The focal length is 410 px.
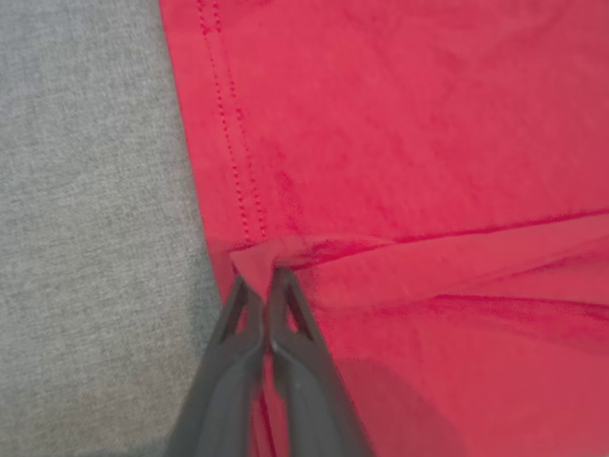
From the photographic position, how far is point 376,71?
13.7 centimetres

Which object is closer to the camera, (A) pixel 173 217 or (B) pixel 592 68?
(A) pixel 173 217

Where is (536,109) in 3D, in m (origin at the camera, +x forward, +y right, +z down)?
(0.142, 0.078, -0.040)

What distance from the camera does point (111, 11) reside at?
5.27 inches

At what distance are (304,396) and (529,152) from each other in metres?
0.12

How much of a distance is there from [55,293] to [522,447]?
5.58 inches

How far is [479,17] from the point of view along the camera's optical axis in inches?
5.68

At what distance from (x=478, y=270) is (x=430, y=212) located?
0.88 inches

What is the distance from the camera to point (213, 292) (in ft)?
0.39

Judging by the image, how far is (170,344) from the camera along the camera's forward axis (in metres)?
0.11

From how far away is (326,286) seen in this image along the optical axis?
4.63 inches

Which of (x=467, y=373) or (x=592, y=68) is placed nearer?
(x=467, y=373)

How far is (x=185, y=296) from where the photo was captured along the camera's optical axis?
117 mm

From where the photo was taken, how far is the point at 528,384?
12.4cm

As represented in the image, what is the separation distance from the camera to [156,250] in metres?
0.12

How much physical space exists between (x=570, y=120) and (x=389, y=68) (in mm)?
65

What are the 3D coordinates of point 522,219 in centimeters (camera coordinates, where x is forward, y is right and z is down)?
(13.5, 6.9, -0.3)

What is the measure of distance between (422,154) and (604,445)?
10.4 centimetres

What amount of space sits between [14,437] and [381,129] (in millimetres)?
139

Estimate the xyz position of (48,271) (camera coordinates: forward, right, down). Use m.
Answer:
(0.112, -0.074, 0.013)

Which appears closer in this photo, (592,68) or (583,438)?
(583,438)
